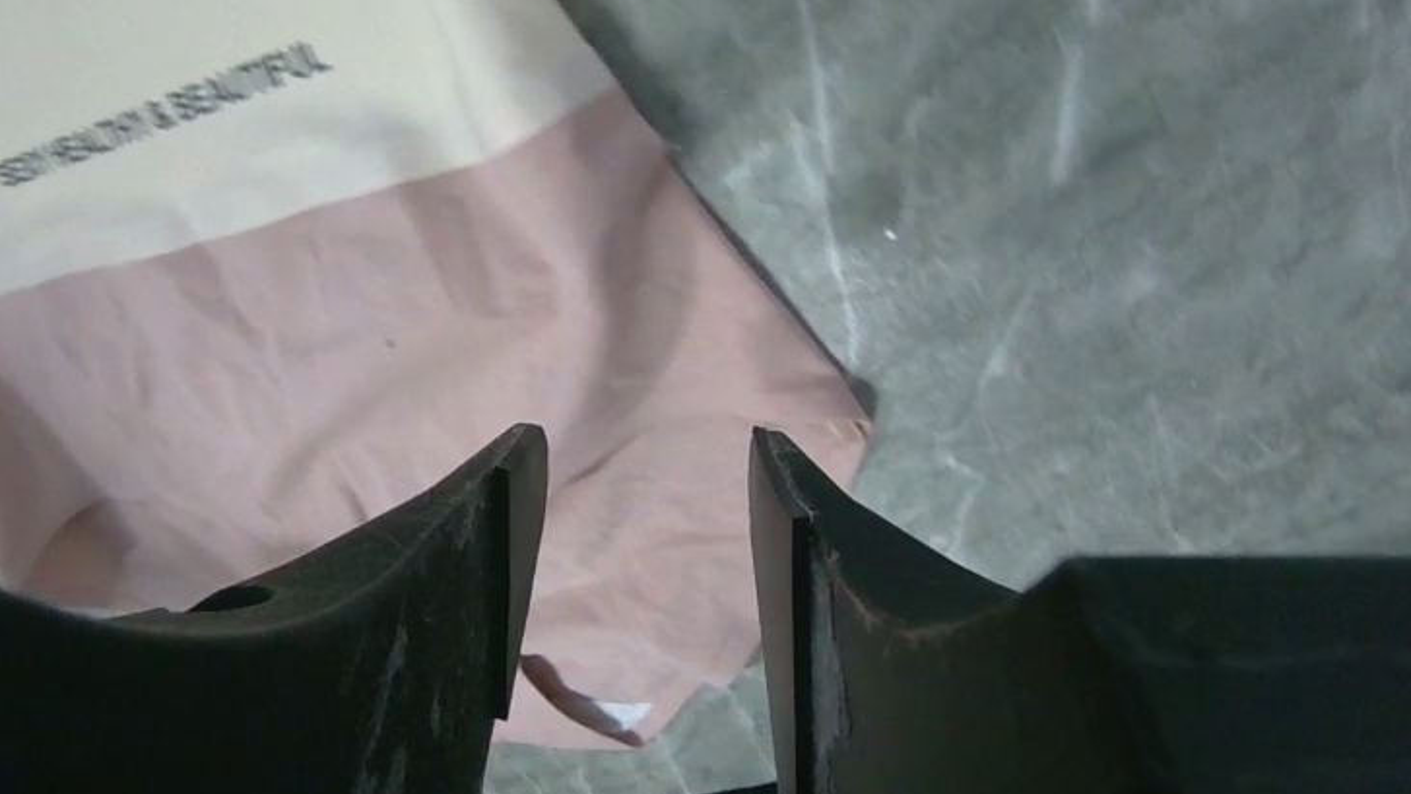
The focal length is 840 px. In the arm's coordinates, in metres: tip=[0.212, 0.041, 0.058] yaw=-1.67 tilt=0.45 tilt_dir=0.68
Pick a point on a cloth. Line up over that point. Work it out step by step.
Cloth: at (280, 230)
Going straight down, the gripper lands at: (729, 306)
Error right in the picture: about -0.121 m
Error up in the picture: about 0.003 m
Picture right, in the arm's axes = (cos(yaw), sin(yaw)) = (cos(-1.67), sin(-1.67)) = (-0.099, -0.995)
Picture up, in the arm's axes = (-sin(yaw), cos(yaw)) = (0.995, -0.099)
Move = error right * picture right + error up * picture up = -0.121 * (-0.099, -0.995) + 0.003 * (0.995, -0.099) = (0.015, 0.120) m
Goal = tip + move = (0.212, 0.041) + (0.015, 0.120) = (0.227, 0.161) m
Length of the move = sqrt(0.015^2 + 0.120^2) = 0.121 m
Already lined up (within 0.02 m)? 0.121 >= 0.02, so no
